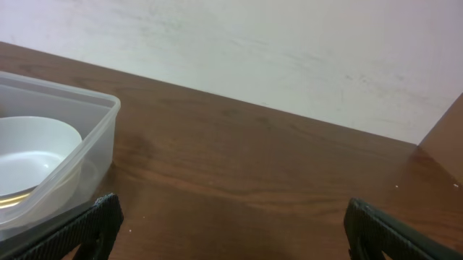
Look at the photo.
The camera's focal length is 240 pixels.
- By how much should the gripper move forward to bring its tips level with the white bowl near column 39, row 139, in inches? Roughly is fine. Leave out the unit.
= 6
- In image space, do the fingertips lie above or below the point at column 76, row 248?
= above
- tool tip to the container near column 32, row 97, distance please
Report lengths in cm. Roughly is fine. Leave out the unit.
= 30
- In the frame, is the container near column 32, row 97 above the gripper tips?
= yes
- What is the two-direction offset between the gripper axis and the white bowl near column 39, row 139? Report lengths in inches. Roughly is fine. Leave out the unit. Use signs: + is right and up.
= (-9, -2)
